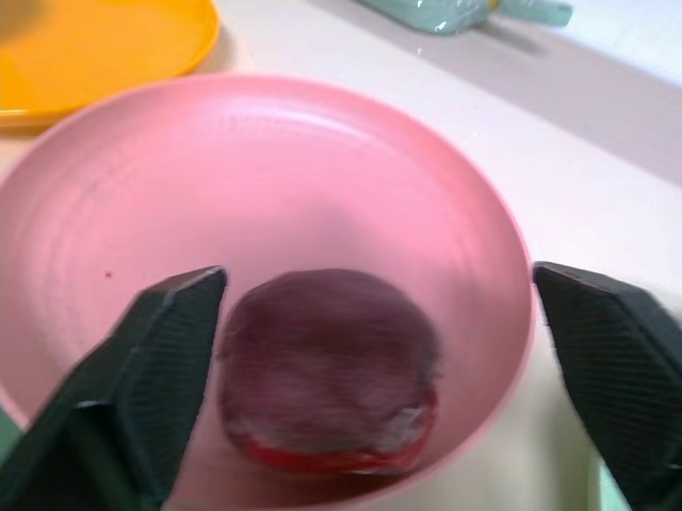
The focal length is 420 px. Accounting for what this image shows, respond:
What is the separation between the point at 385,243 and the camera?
0.184m

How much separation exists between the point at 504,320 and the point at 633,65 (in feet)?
1.325

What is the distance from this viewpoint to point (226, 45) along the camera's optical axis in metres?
0.279

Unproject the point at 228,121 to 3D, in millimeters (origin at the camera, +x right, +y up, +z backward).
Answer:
(-55, 68, -213)

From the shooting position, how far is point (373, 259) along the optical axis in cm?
17.7

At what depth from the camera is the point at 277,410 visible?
103 millimetres

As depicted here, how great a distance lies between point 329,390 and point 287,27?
29.4cm

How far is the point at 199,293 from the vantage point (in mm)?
84

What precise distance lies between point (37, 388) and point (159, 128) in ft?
0.417

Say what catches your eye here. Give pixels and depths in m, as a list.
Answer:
- maroon-red toy (328,367): 0.110 m

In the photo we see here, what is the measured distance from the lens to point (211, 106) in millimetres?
211

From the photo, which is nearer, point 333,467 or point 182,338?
point 182,338

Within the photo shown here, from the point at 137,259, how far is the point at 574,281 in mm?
142

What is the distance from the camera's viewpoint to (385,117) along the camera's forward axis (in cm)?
22.0

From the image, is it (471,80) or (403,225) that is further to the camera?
(471,80)

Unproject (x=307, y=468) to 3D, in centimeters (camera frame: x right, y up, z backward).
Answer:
(-0.7, -5.1, -10.0)

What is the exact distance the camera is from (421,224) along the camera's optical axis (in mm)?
193

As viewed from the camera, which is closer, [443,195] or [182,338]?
[182,338]
